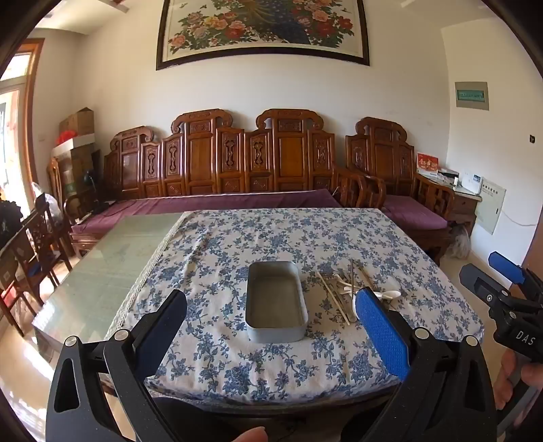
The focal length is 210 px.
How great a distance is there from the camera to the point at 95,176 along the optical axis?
4.384 ft

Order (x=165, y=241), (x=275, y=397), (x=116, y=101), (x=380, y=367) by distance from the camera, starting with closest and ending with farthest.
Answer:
(x=275, y=397) → (x=380, y=367) → (x=165, y=241) → (x=116, y=101)

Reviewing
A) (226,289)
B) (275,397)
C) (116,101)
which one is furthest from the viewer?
(116,101)

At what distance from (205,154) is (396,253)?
1466 millimetres

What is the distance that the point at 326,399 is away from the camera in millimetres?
290

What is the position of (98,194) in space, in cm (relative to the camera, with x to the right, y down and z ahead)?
(-156.5, -33.6, 138.6)

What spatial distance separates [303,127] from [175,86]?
3.726 ft

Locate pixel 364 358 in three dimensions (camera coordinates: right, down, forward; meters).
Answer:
(0.184, 0.251, 0.327)

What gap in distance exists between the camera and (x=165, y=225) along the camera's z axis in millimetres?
836

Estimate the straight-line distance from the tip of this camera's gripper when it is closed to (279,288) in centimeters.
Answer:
40.5

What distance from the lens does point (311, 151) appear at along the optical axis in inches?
59.44

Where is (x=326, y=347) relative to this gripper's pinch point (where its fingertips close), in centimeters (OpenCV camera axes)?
(11.2, 19.8, 23.2)

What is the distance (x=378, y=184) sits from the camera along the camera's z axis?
3.465 feet

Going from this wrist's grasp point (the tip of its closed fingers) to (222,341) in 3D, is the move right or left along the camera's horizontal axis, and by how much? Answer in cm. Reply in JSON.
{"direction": "left", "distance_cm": 10.0}

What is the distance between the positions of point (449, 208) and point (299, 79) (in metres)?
1.52

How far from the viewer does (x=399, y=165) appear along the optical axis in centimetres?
151.8

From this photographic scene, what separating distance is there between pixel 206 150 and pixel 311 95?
3.095ft

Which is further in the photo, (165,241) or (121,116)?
(121,116)

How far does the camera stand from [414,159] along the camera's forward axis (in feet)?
4.92

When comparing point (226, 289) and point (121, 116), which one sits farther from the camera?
point (121, 116)

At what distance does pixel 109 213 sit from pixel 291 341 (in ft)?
5.39

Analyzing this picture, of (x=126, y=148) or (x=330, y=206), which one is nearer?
(x=330, y=206)

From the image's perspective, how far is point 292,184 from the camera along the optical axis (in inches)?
62.14

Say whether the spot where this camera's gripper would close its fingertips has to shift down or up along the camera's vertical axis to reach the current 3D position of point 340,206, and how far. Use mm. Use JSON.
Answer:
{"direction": "up", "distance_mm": 199}

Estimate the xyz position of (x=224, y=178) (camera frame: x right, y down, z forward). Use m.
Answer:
(-0.365, -0.411, 1.557)

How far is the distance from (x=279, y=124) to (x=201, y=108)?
0.65 metres

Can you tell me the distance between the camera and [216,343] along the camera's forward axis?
1.217 feet
